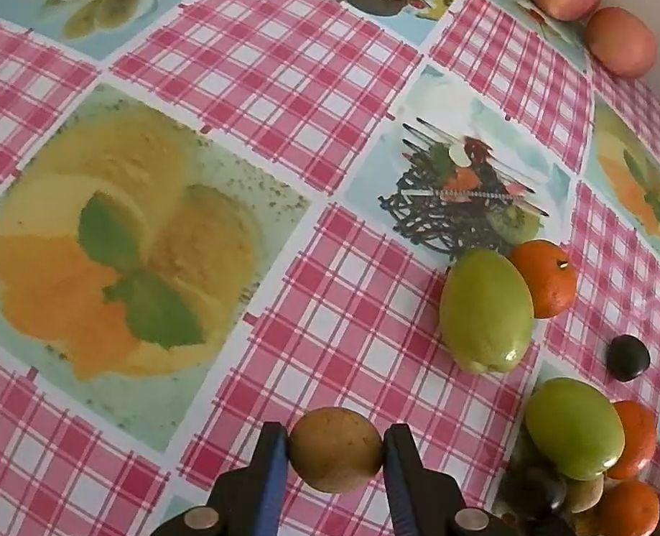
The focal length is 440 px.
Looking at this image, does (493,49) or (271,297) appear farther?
(493,49)

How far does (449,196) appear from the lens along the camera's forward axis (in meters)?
0.21

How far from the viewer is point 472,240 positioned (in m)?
0.20

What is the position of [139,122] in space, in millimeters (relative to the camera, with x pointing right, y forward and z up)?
(-81, 171, 65)

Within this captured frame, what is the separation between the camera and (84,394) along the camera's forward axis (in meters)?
0.13

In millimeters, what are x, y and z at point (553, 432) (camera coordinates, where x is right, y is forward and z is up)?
(95, 160, -67)

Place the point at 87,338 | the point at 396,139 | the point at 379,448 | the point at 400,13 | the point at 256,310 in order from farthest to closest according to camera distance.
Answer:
the point at 400,13 → the point at 396,139 → the point at 256,310 → the point at 87,338 → the point at 379,448

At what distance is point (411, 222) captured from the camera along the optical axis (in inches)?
7.73

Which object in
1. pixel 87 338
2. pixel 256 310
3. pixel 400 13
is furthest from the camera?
pixel 400 13

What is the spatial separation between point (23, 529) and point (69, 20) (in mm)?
236

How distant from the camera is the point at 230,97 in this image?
189 mm

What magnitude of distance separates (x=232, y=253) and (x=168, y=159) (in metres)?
0.05

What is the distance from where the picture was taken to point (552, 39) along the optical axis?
1.013 feet

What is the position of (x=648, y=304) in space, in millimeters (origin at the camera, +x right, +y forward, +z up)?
(217, 243, -18)

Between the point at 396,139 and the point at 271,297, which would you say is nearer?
the point at 271,297

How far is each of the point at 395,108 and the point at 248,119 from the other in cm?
7.7

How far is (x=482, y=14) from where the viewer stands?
0.922 feet

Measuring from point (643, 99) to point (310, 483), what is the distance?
18.59 inches

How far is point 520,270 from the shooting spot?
0.18 metres

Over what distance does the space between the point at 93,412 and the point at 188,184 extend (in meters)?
0.09

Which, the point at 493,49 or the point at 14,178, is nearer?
the point at 14,178

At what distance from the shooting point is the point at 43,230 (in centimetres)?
14.4

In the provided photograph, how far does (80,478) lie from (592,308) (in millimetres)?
260
